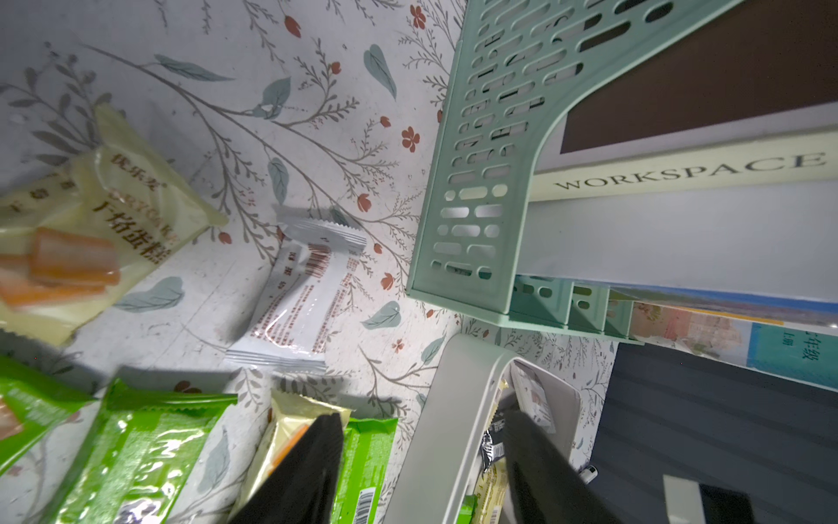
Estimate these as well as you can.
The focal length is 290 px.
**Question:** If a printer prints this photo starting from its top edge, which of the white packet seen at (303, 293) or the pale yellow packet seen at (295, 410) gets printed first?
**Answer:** the white packet

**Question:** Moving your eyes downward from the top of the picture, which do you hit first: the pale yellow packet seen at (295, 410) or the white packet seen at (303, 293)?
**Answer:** the white packet

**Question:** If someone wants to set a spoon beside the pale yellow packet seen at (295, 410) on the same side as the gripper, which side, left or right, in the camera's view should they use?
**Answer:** right

